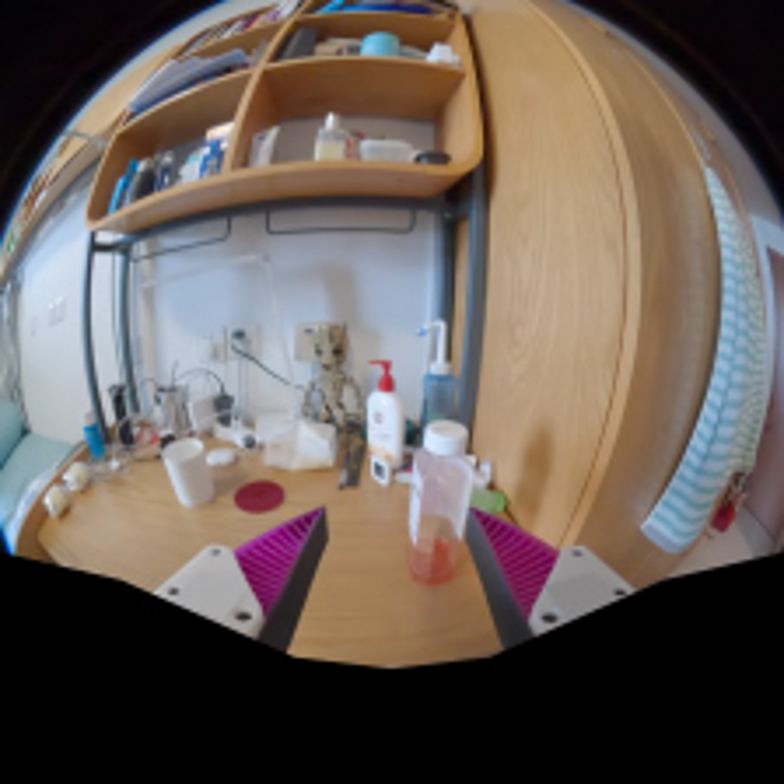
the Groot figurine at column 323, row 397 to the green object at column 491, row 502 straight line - 37.2 cm.
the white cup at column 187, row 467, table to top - 8.9 cm.
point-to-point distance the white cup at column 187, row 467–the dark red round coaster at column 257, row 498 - 12.5 cm.
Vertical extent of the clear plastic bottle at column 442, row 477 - 19.0 cm.
